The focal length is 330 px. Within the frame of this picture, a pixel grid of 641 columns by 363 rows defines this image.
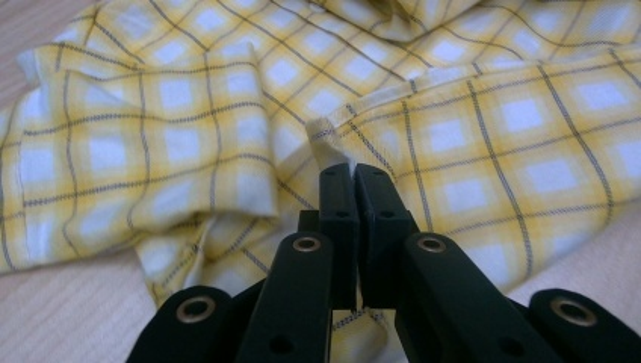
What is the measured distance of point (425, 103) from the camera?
0.140 metres

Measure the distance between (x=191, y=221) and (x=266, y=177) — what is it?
0.034m

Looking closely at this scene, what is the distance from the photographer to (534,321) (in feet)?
0.183

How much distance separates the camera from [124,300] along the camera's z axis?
0.401ft

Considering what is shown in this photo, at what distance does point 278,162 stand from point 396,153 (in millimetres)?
48

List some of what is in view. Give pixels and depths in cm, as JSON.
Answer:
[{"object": "shirt", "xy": [424, 114], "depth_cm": 13.7}]

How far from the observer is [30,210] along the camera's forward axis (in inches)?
5.14

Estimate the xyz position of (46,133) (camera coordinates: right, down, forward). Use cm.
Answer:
(-11.6, -2.0, 13.8)

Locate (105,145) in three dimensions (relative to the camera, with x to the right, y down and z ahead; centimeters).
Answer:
(-8.7, -1.4, 13.3)

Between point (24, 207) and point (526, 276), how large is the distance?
7.44 inches

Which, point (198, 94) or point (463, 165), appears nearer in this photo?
point (463, 165)

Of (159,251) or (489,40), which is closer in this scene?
(159,251)

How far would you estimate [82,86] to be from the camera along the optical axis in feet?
0.465

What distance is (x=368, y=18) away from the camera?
18.1 centimetres

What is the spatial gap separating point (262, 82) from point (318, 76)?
0.029 m

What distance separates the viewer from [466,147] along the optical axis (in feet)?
0.418

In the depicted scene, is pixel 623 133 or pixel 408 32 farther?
pixel 408 32

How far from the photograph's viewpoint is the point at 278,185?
12.9 centimetres
